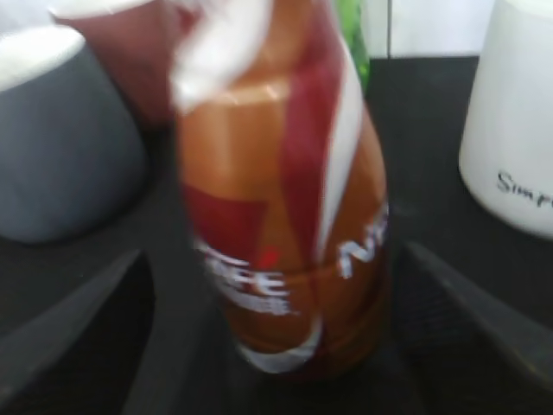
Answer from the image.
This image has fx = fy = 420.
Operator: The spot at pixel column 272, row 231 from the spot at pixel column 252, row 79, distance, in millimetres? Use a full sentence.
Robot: Going straight from the spot at pixel column 272, row 231 to the spot at pixel column 252, row 79 covers 35 mm.
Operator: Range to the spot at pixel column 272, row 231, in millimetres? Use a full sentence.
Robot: The camera's distance to the spot at pixel column 272, row 231 comes out to 98 mm.
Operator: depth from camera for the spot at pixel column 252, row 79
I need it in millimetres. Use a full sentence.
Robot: The camera is separated from the spot at pixel column 252, row 79 by 84 mm.
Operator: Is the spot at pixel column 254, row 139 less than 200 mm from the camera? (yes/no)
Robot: yes
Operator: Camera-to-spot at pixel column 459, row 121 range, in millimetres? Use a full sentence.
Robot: The image puts the spot at pixel column 459, row 121 at a depth of 263 mm.
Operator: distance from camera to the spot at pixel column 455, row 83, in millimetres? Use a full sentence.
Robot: The range from the camera to the spot at pixel column 455, row 83 is 293 mm.
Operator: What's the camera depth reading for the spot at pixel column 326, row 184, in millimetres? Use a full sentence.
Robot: The z-distance from the camera to the spot at pixel column 326, row 184 is 95 mm.
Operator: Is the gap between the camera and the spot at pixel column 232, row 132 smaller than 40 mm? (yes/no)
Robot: no
